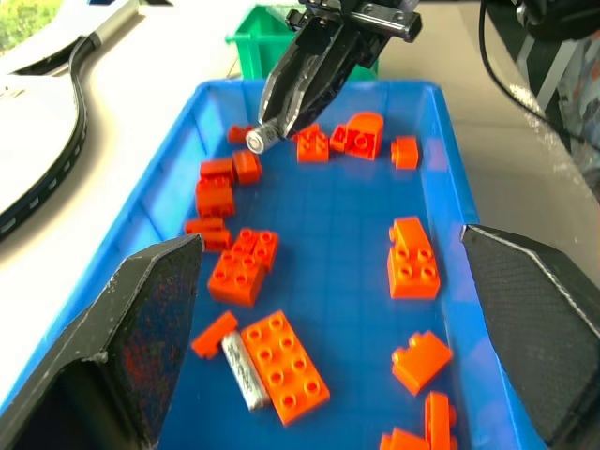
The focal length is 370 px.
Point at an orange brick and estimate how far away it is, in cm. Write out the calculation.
Position in the image: (286, 361)
Endpoints: (257, 321), (308, 411)
Size in the image = √((308 − 257)² + (411 − 321)²) = 103 px
Real size ≈ 6.2 cm
Depth = focal length × real size / size in the image = 370 × 6.2 / 103 = 22.3 cm
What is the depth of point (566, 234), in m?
0.291
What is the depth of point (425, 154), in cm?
32.8
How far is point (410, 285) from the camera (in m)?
0.241
